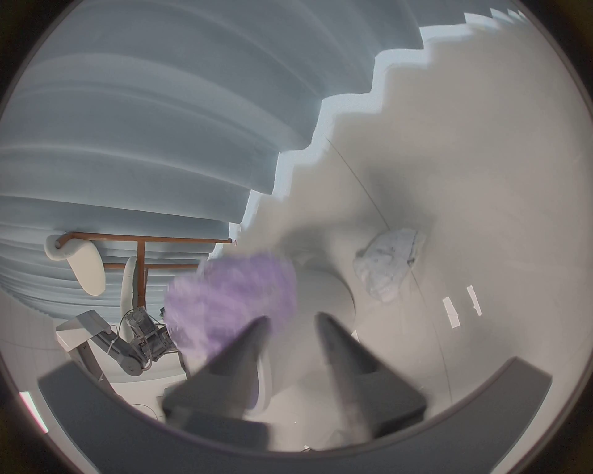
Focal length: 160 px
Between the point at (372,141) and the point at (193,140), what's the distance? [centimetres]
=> 39.9 centimetres.
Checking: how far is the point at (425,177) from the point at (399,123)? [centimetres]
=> 13.4 centimetres.
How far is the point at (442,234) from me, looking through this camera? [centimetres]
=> 20.3 centimetres.
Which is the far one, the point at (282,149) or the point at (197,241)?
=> The point at (197,241).
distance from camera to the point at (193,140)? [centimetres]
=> 29.1 centimetres.
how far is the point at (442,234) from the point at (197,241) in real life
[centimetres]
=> 77.0 centimetres.
